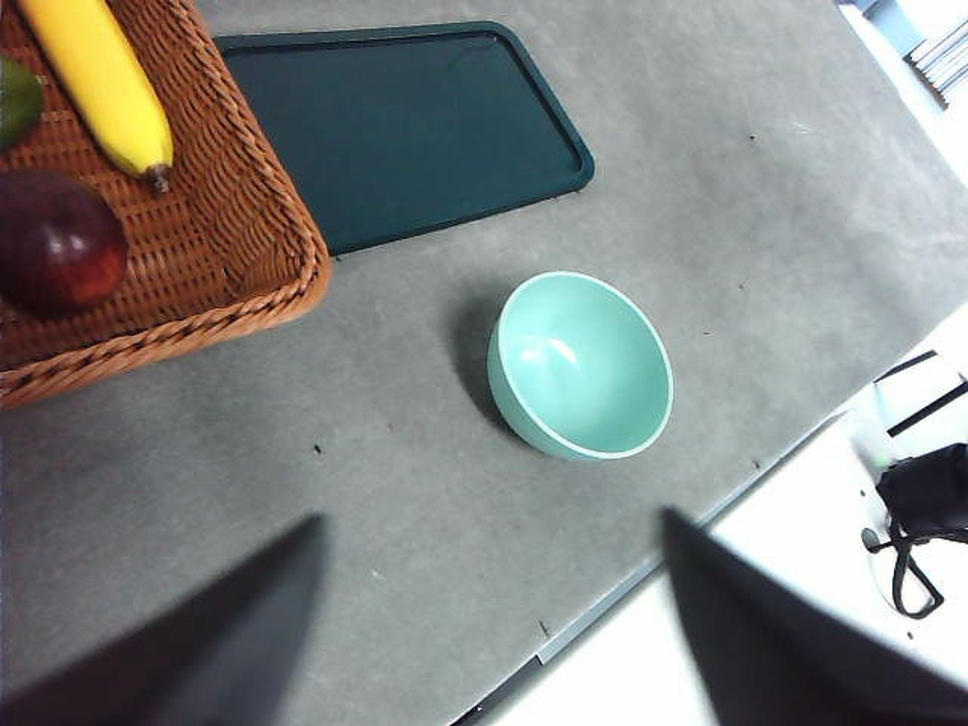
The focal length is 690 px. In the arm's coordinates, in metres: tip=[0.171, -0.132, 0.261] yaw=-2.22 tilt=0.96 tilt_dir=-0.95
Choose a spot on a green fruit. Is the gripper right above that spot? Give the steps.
Green fruit: pixel (21, 97)
Spot straight below the gripper: (290, 680)
Error right in the picture ≈ -0.169 m
Error up in the picture ≈ 0.233 m
Picture right, in the arm's axes = (cos(yaw), sin(yaw)) = (cos(-2.22), sin(-2.22)) = (-0.605, -0.797)
Picture up, in the arm's axes = (-sin(yaw), cos(yaw)) = (0.797, -0.605)
Move = error right * picture right + error up * picture up = -0.169 * (-0.605, -0.797) + 0.233 * (0.797, -0.605) = (0.288, -0.006) m
New position = tip + move = (0.171, -0.132) + (0.288, -0.006) = (0.459, -0.138) m
Length of the move = sqrt(0.288^2 + (-0.006)^2) = 0.288 m
Lined up (within 0.02 m)? 0.288 >= 0.02, so no
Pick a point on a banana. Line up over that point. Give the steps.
Banana: pixel (79, 34)
Spot straight below the gripper: (290, 680)
Error right in the picture ≈ -0.158 m
Error up in the picture ≈ 0.282 m
Picture right, in the arm's axes = (cos(yaw), sin(yaw)) = (cos(-2.22), sin(-2.22)) = (-0.605, -0.797)
Picture up, in the arm's axes = (-sin(yaw), cos(yaw)) = (0.797, -0.605)
Move = error right * picture right + error up * picture up = -0.158 * (-0.605, -0.797) + 0.282 * (0.797, -0.605) = (0.320, -0.045) m
New position = tip + move = (0.171, -0.132) + (0.320, -0.045) = (0.491, -0.177) m
Length of the move = sqrt(0.320^2 + (-0.045)^2) = 0.323 m
Already lined up (within 0.02 m)? 0.323 >= 0.02, so no
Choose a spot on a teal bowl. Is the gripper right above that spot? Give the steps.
Teal bowl: pixel (580, 374)
Spot straight below the gripper: (290, 680)
Error right in the picture ≈ 0.162 m
Error up in the picture ≈ 0.196 m
Picture right, in the arm's axes = (cos(yaw), sin(yaw)) = (cos(-2.22), sin(-2.22)) = (-0.605, -0.797)
Picture up, in the arm's axes = (-sin(yaw), cos(yaw)) = (0.797, -0.605)
Move = error right * picture right + error up * picture up = 0.162 * (-0.605, -0.797) + 0.196 * (0.797, -0.605) = (0.058, -0.248) m
New position = tip + move = (0.171, -0.132) + (0.058, -0.248) = (0.229, -0.380) m
Length of the move = sqrt(0.058^2 + (-0.248)^2) = 0.255 m
Lined up (within 0.02 m)? 0.255 >= 0.02, so no
